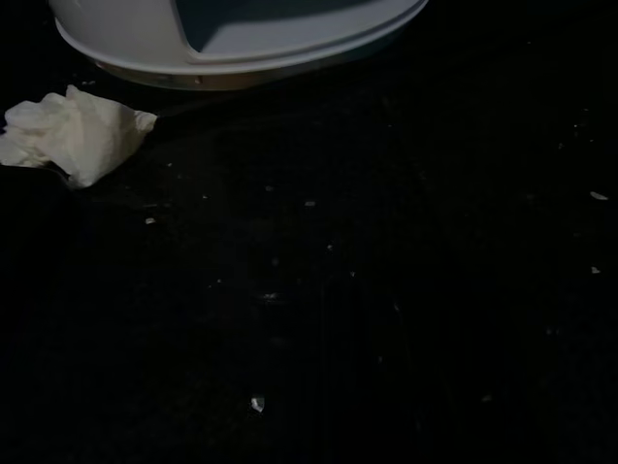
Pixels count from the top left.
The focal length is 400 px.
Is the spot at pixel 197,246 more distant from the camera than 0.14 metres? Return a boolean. True
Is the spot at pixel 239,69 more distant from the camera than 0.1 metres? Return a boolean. True
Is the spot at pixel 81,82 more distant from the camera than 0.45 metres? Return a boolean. False
